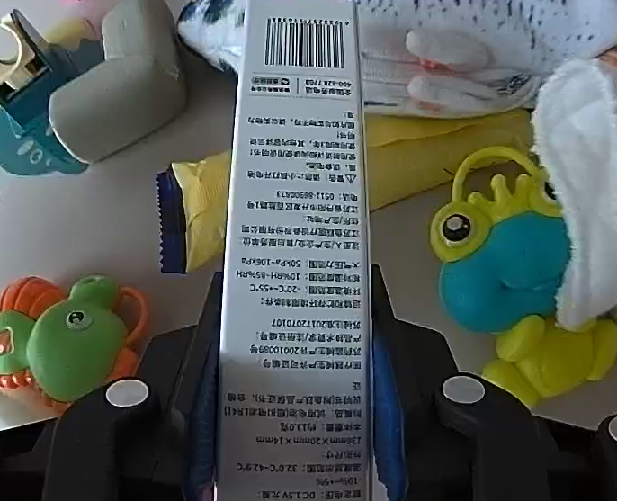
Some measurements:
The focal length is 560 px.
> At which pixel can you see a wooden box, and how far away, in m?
Not in view
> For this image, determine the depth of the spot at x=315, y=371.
Approximately 0.099 m
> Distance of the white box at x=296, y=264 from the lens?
Approximately 0.104 m
